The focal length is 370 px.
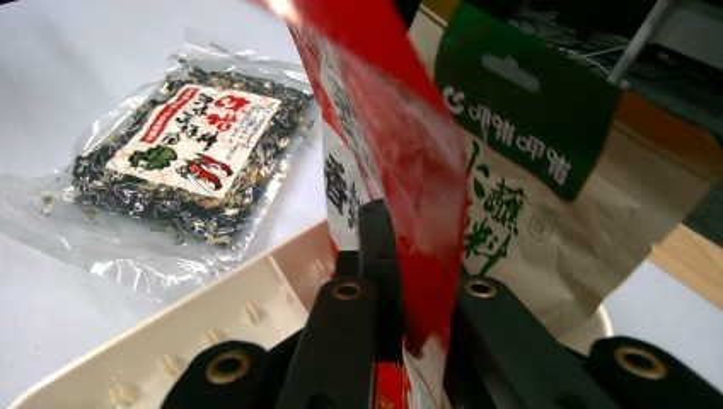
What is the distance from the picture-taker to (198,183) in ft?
0.928

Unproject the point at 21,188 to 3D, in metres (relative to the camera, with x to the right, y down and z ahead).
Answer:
(-0.271, -0.013, 0.293)

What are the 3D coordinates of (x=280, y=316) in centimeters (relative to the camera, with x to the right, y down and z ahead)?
(-5.1, 7.0, 23.2)

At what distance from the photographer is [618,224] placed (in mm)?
114

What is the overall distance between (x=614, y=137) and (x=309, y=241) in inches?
6.36

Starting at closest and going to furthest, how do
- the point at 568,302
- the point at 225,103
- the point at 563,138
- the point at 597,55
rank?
the point at 563,138, the point at 568,302, the point at 225,103, the point at 597,55

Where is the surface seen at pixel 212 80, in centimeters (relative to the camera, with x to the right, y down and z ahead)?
(-14.6, -12.1, 36.2)

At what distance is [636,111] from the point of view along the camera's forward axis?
93mm

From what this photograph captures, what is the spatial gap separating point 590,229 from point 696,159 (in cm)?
4.2

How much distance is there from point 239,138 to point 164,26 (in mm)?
249

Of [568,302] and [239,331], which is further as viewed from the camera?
[239,331]

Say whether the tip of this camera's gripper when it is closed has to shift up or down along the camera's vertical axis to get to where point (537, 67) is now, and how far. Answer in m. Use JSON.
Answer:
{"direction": "up", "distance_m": 0.050}

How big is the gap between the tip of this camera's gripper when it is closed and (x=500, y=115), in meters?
0.064

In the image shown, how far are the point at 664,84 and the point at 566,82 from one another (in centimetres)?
189.8

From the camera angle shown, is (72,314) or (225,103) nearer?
(72,314)

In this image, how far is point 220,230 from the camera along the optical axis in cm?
26.1

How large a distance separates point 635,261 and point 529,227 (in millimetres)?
40

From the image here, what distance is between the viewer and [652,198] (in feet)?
0.332

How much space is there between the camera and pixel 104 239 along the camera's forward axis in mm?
268

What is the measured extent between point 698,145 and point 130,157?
13.14 inches

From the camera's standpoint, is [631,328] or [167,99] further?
[167,99]

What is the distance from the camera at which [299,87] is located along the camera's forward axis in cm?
36.0

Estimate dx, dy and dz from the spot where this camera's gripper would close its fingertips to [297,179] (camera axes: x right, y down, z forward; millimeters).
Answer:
(-61, -27, 195)

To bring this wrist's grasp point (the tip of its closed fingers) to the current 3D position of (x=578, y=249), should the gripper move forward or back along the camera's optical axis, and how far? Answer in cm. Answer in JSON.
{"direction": "forward", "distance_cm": 2.0}

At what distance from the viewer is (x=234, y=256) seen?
0.252 meters

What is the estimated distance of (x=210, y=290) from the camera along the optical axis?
0.633 ft

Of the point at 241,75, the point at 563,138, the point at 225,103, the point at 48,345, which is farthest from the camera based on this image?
the point at 241,75
